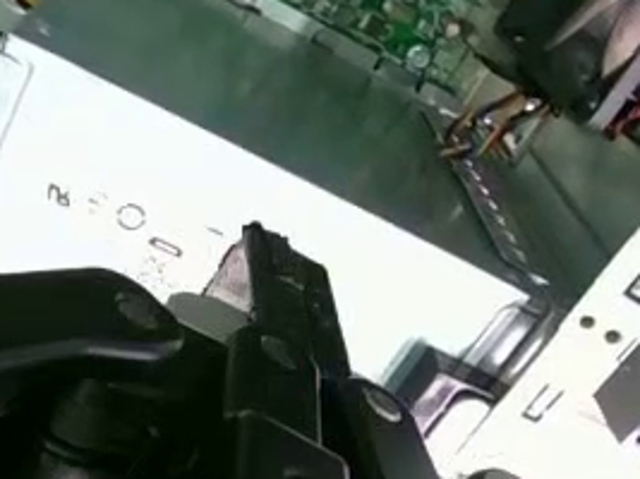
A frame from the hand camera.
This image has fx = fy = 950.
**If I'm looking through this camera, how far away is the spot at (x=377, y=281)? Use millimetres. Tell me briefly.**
Relative to the camera, the spot at (x=377, y=281) sits at a depth of 227 mm.

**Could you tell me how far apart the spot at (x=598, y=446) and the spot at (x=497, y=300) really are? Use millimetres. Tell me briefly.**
A string stretched from the spot at (x=598, y=446) to the spot at (x=497, y=300) would measure 251 mm.

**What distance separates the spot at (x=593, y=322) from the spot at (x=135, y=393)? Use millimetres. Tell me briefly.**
The spot at (x=593, y=322) and the spot at (x=135, y=393) sit about 141 mm from each other.

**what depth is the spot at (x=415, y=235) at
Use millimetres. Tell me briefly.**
The estimated depth of the spot at (x=415, y=235) from the camera is 224 mm.

